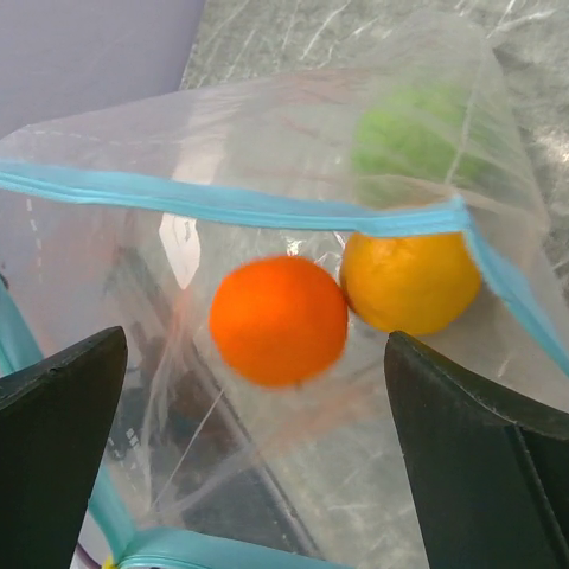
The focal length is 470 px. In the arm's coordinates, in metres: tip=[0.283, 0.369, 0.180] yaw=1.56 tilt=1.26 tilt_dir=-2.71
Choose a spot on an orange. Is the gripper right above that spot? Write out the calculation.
Orange: pixel (279, 313)
Going straight down, the gripper lands at: (508, 345)
Offset right in the image ≈ -0.061 m
Offset up in the image ≈ 0.016 m
Image right, in the arm's axes = (cos(yaw), sin(yaw)) = (cos(1.56), sin(1.56)) = (0.011, 1.000)
Image up, in the arm's axes = (-sin(yaw), cos(yaw)) = (-1.000, 0.011)
Move = offset right × image right + offset up × image up = -0.061 × (0.011, 1.000) + 0.016 × (-1.000, 0.011) = (-0.017, -0.061) m
New position = tip + move = (0.283, 0.369) + (-0.017, -0.061) = (0.266, 0.308) m
Distance to move = √((-0.017)² + (-0.061)²) = 0.063 m
Lined up (within 0.02 m)? 0.063 ≥ 0.02, so no
